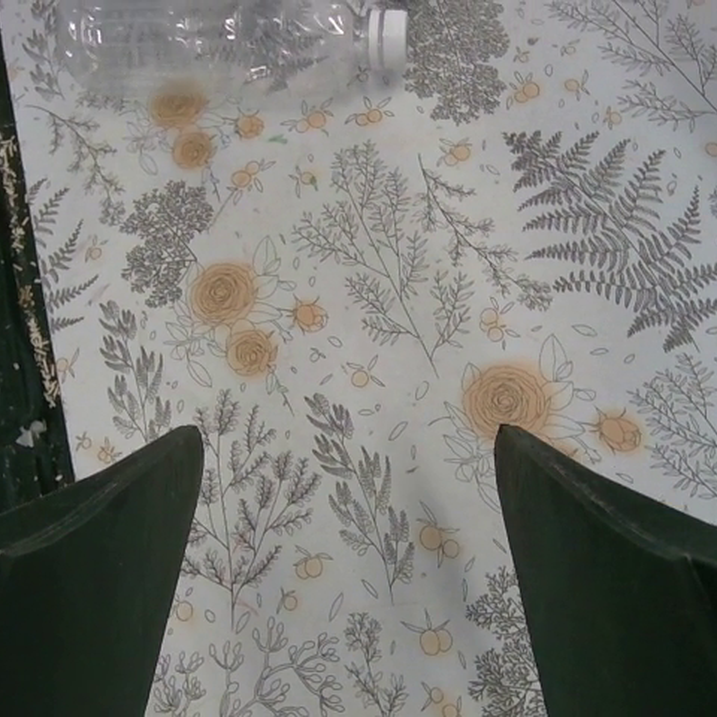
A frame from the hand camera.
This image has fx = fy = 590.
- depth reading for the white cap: 32.6 cm
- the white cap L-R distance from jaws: right by 1.9 cm
